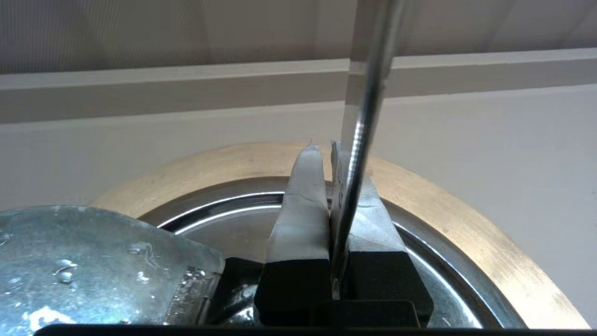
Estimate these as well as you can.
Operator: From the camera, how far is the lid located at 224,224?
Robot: It's 17.3 centimeters away.
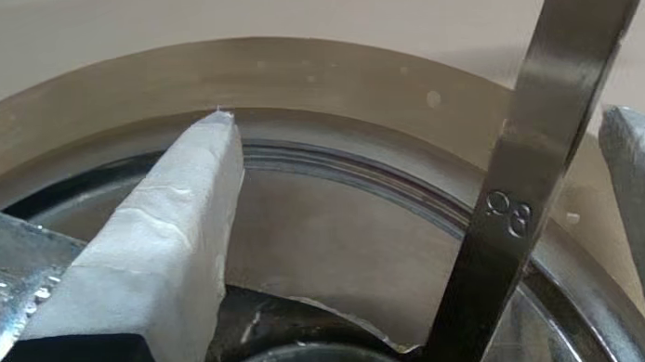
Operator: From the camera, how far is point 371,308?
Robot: It's 16.2 centimeters away.
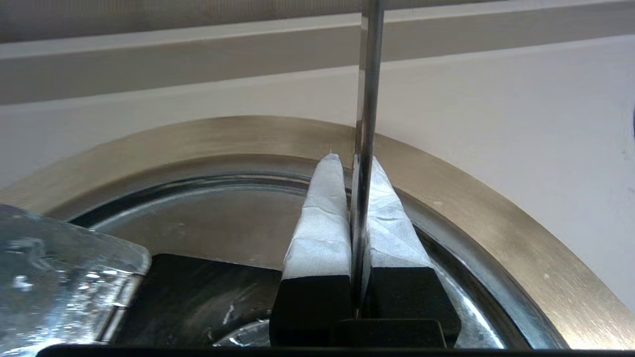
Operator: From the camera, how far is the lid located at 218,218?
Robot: It's 14.4 centimeters away.
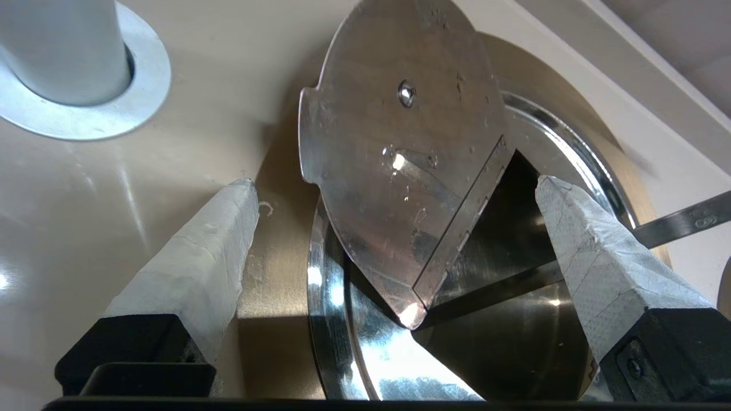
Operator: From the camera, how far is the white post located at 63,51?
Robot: It's 11.7 centimeters away.
